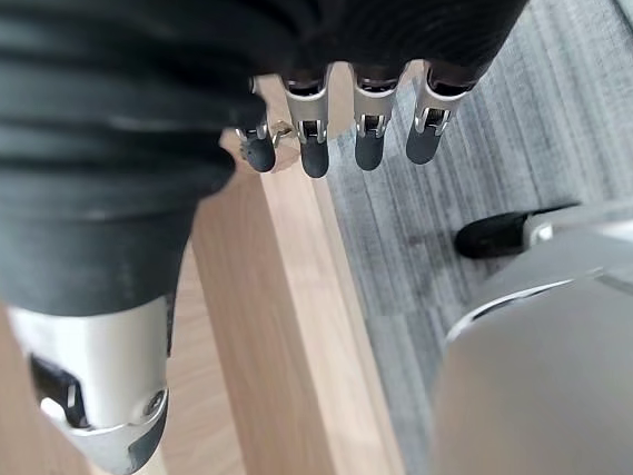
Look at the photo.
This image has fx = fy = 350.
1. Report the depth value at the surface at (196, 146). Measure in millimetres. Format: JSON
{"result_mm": 52}
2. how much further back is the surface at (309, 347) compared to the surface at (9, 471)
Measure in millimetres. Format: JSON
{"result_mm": 256}
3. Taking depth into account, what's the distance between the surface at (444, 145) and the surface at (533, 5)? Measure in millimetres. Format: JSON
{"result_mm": 237}
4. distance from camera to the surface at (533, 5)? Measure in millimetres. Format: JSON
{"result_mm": 556}
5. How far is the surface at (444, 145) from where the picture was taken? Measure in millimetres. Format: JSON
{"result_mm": 618}
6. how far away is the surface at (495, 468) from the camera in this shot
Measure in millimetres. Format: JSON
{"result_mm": 86}
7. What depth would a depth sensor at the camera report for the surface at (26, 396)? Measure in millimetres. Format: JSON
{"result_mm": 398}
